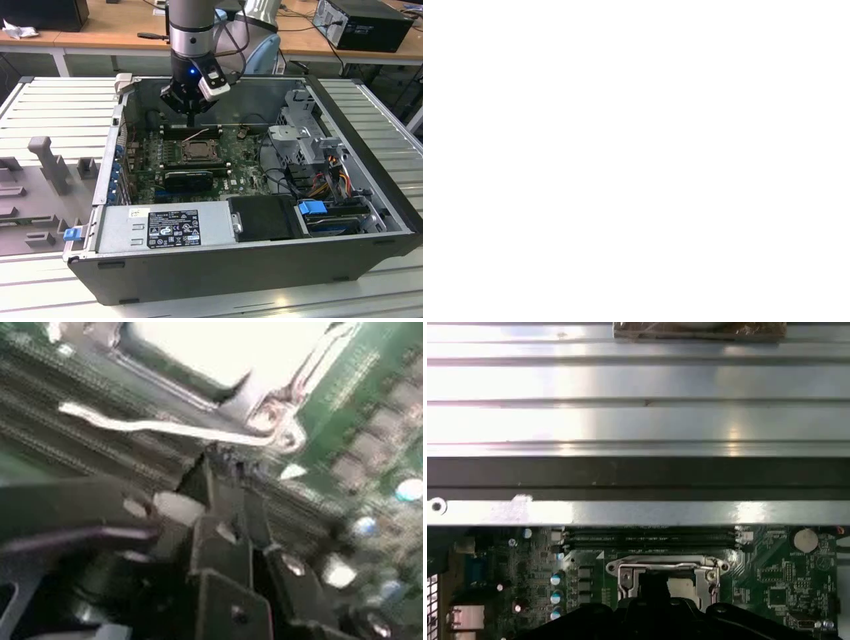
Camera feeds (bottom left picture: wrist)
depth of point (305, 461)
~21.8 centimeters
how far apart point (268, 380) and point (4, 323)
~8.5 centimeters
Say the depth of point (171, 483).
~21.9 centimeters
